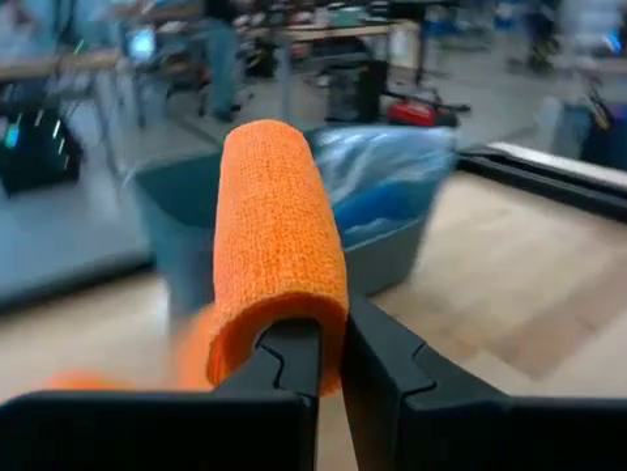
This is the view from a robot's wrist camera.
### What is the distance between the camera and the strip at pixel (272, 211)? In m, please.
0.11

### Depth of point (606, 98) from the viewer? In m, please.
2.00

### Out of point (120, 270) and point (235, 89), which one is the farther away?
point (235, 89)

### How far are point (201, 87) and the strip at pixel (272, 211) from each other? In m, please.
4.81

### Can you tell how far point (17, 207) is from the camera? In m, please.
2.52

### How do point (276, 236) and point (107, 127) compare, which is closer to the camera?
point (276, 236)

